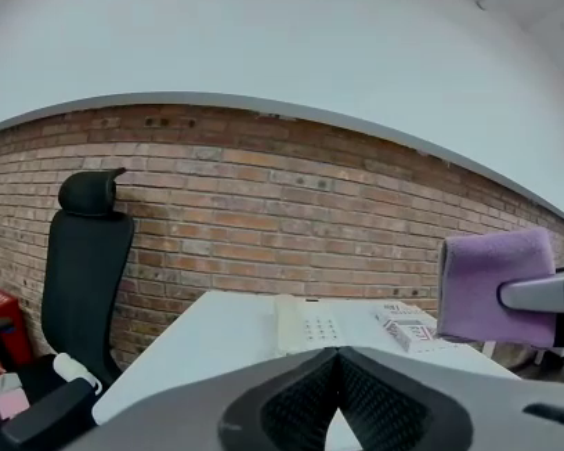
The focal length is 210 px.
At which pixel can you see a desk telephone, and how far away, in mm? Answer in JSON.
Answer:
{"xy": [310, 327], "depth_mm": 452}

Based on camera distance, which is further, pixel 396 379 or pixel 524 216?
pixel 524 216

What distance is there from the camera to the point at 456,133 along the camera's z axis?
2.161 ft

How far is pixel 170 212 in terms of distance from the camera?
792 millimetres

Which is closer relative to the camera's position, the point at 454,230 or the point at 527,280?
the point at 527,280

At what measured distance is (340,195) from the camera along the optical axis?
79.8cm

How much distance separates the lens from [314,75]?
2.146ft

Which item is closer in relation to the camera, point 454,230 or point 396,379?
point 396,379

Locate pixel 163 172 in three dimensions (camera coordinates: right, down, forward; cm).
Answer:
(-46.1, -20.7, 79.4)

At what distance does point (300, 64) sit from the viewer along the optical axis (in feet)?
2.143

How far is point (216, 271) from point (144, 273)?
0.992 feet

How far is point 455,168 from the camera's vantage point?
80.6 centimetres

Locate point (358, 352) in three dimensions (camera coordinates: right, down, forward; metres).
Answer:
(0.037, 0.065, 0.090)

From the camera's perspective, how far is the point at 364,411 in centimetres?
6.3

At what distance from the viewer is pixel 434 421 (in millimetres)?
29

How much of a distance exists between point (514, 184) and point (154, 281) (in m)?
1.817

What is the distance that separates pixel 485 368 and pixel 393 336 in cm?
25.6

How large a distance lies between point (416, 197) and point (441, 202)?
153 mm
